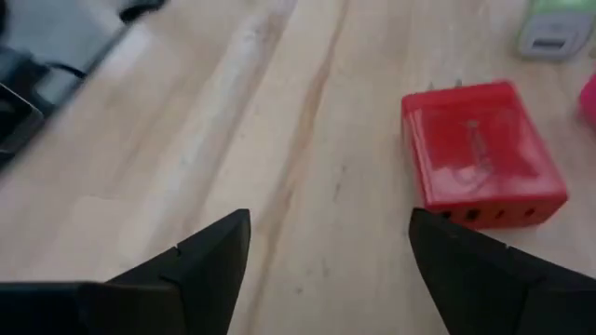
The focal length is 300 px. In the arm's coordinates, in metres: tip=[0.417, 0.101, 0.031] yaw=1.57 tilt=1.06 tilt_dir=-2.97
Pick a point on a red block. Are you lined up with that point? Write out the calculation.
Red block: at (480, 153)
Going straight down, the gripper lands at: (343, 249)
Error right in the picture ≈ 0.057 m
Error up in the picture ≈ 0.019 m
Picture right, in the arm's axes = (cos(yaw), sin(yaw)) = (cos(1.57), sin(1.57)) = (0.001, 1.000)
Picture up, in the arm's axes = (-sin(yaw), cos(yaw)) = (-1.000, 0.001)
Move = error right × picture right + error up × picture up = 0.057 × (0.001, 1.000) + 0.019 × (-1.000, 0.001) = (-0.019, 0.057) m
New position = tip + move = (0.417, 0.101) + (-0.019, 0.057) = (0.398, 0.158) m
Length of the move = √((-0.019)² + 0.057²) = 0.060 m
Lined up (within 0.02 m)? 0.060 ≥ 0.02, so no
